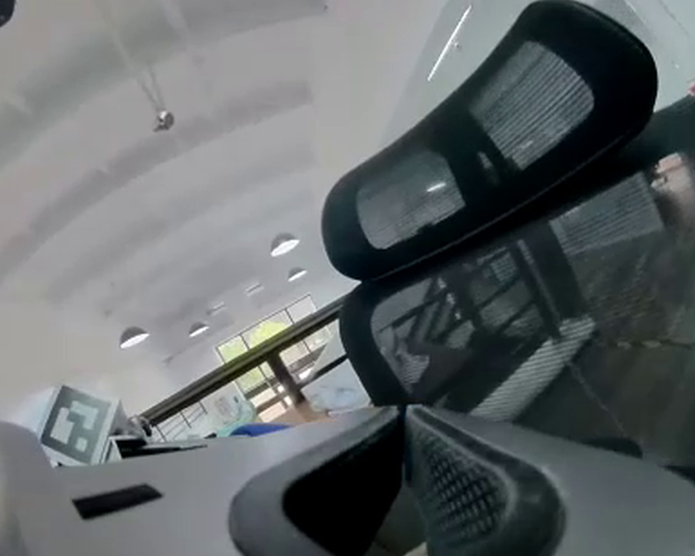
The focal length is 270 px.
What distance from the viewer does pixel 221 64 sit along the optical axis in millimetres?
2369

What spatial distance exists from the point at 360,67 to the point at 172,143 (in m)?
2.412

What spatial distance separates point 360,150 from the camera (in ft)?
9.853

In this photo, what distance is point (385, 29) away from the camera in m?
1.593

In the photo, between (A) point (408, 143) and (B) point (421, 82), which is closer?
(A) point (408, 143)

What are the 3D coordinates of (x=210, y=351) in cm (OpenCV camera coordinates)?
(-380.3, 197.0, 730.3)

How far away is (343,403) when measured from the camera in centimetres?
72.4

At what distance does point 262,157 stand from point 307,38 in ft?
6.343

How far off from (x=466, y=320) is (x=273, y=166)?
185.63 inches

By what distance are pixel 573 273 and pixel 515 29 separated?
0.740 feet

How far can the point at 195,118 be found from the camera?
9.423 ft

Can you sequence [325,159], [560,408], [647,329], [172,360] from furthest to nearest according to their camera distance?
[172,360], [325,159], [560,408], [647,329]

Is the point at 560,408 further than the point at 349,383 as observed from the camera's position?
No

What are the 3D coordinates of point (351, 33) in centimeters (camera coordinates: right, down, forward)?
(-6.8, -214.0, 195.7)

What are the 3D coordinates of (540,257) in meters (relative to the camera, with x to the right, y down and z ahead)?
(0.173, -0.019, 0.208)

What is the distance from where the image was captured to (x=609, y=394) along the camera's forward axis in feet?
0.554

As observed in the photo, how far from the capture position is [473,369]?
10.67 inches

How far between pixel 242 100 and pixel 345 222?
11.866 feet

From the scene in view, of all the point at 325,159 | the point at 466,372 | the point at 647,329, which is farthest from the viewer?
the point at 325,159

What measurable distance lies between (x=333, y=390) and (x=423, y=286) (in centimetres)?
66.5

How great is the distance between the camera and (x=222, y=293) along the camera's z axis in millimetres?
7063

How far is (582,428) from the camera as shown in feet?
0.613

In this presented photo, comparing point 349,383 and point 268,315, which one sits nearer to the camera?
point 349,383
